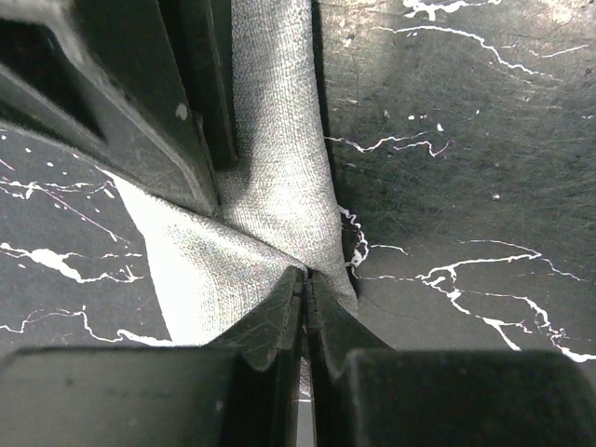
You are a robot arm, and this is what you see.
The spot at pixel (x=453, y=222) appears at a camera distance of 13.5 centimeters.
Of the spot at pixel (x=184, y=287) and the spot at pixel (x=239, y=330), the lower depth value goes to the spot at pixel (x=239, y=330).
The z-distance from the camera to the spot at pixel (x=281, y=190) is 13.8 centimeters.
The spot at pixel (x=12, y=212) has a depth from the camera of 18.8 centimeters.
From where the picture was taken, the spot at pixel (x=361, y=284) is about 15.7 centimeters away.
